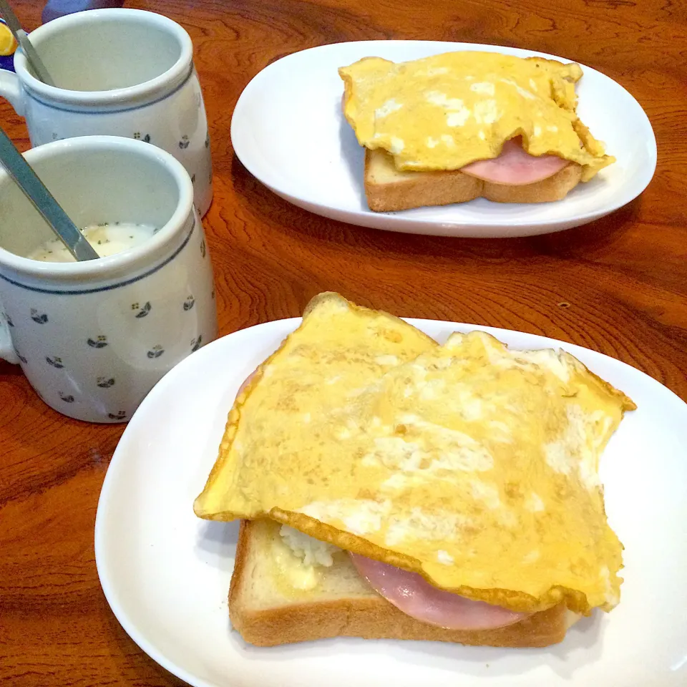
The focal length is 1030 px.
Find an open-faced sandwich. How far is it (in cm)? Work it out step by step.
Pixel: (416, 486)
Opposite edges: (212, 472), (602, 501)
Size in pixels = sqrt((602 - 212)**2 + (501 - 472)**2) = 391 px
Physical size ~ 14.1 cm
Depth = focal length * physical size / size in pixels = 1030 * 14.1 / 391 = 37.1 cm
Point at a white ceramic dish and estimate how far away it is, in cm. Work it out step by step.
Pixel: (334, 158)
Opposite edges: (231, 127), (652, 172)
Size in pixels = sqrt((652 - 231)**2 + (172 - 127)**2) = 423 px
Physical size ~ 22.6 cm
Depth = focal length * physical size / size in pixels = 1030 * 22.6 / 423 = 55.0 cm
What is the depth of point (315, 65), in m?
0.598
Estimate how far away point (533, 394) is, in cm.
38.7
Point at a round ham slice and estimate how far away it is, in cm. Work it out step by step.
Pixel: (431, 599)
Opposite edges: (353, 563), (516, 622)
Size in pixels = sqrt((516 - 353)**2 + (622 - 563)**2) = 173 px
Physical size ~ 6.1 cm
Depth = focal length * physical size / size in pixels = 1030 * 6.1 / 173 = 36.3 cm
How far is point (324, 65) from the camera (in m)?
0.599
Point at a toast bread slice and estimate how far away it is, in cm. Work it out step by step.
Pixel: (346, 605)
Opposite edges: (232, 585), (561, 640)
Size in pixels = sqrt((561 - 232)**2 + (640 - 585)**2) = 334 px
Physical size ~ 12.0 cm
Depth = focal length * physical size / size in pixels = 1030 * 12.0 / 334 = 37.0 cm
